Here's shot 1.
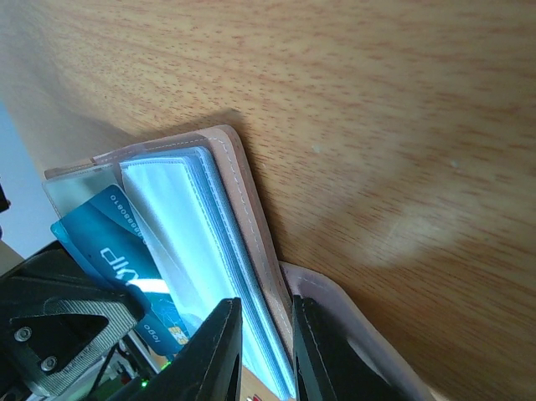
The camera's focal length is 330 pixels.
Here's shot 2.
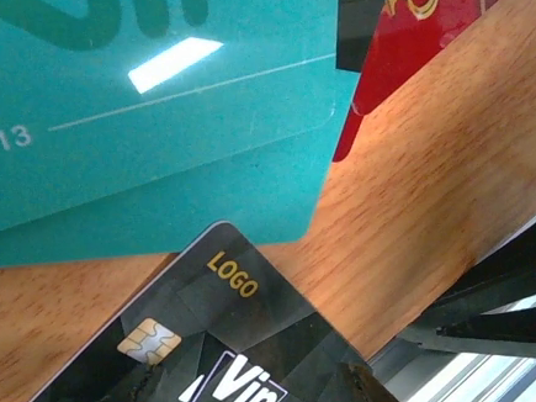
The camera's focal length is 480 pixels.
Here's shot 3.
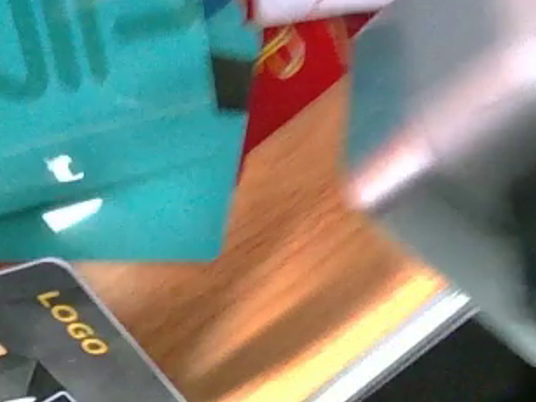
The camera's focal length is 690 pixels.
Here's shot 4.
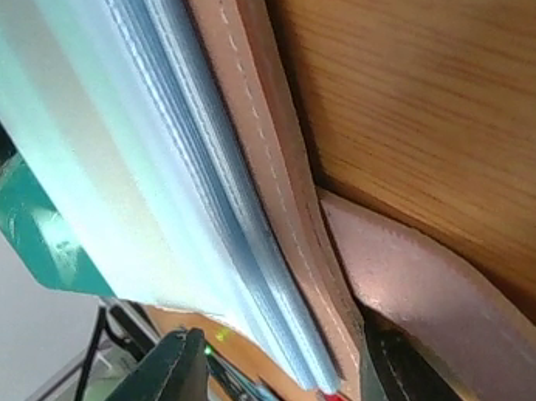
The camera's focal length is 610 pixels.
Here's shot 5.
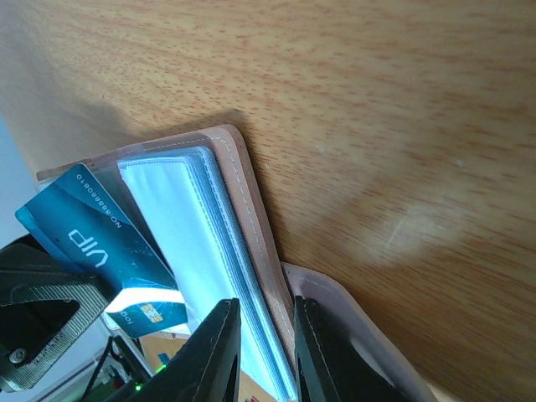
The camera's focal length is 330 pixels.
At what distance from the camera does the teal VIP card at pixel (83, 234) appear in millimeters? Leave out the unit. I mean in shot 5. 146
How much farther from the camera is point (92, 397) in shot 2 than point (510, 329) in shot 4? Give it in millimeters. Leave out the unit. 25
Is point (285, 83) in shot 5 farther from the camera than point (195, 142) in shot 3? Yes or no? No.
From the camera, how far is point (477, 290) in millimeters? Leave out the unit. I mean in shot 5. 56
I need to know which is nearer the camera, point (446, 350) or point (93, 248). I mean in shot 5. point (446, 350)
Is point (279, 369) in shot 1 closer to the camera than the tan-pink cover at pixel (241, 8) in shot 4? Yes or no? No.
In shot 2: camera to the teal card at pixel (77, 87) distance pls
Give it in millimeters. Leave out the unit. 60
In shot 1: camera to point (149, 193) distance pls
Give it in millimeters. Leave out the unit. 117
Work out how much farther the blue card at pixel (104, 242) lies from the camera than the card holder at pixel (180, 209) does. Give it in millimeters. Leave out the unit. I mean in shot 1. 41
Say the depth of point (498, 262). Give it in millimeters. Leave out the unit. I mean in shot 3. 65
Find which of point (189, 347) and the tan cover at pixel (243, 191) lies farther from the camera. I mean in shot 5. tan cover at pixel (243, 191)
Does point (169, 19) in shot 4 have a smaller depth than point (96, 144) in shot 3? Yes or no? Yes.
